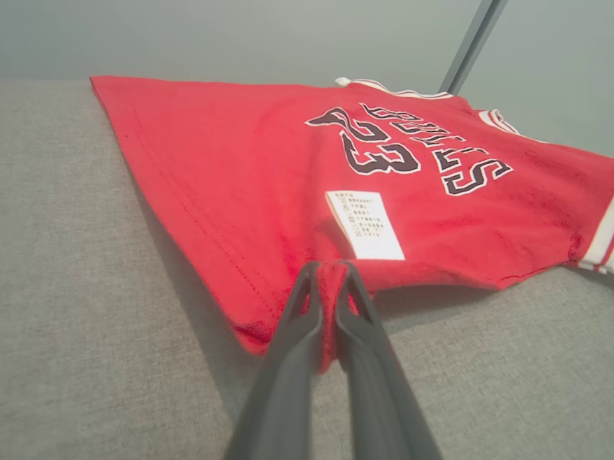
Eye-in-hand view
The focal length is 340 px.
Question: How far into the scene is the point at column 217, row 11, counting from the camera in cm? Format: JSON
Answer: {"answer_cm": 50.4}

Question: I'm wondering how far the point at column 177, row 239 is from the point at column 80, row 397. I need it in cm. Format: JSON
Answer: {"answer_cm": 7.2}

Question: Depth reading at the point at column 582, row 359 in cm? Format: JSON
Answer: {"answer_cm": 18.2}

